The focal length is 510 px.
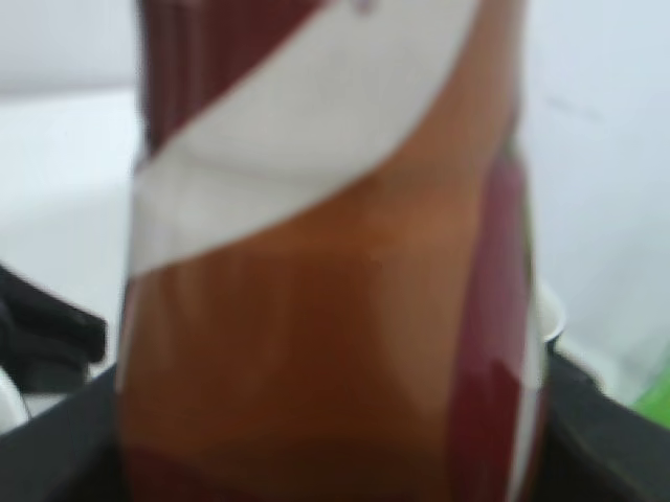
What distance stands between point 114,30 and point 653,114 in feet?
1.653

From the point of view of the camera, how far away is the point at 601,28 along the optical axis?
1.533 feet

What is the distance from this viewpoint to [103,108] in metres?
0.474

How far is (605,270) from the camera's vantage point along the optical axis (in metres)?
0.534

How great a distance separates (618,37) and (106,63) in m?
0.467

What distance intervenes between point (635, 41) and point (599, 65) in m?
0.033

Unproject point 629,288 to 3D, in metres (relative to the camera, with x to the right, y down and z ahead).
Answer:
(0.300, 0.058, 0.531)

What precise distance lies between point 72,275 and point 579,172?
45.6 cm

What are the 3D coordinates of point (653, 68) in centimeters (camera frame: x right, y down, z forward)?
(27.9, -14.4, 45.6)

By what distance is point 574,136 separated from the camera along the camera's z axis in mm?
500

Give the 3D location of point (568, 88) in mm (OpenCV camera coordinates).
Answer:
(220, -137, 493)

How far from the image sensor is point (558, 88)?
497mm

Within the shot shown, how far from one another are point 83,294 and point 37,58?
24.4 centimetres

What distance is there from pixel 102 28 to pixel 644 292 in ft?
1.939

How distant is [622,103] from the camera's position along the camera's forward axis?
1.563 ft

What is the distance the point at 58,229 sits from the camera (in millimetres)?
379

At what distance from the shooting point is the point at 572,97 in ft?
1.617

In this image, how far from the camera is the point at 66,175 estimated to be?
0.419 meters
